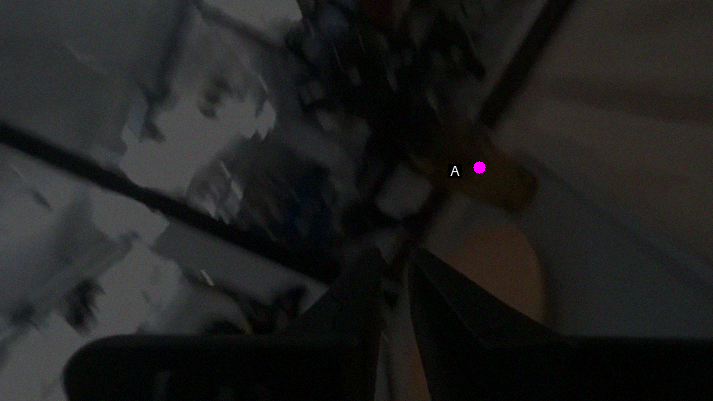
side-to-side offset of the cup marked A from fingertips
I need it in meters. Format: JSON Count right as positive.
{"right_m": 0.136}
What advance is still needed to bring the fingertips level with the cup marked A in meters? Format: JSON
{"estimate_m": 0.344}
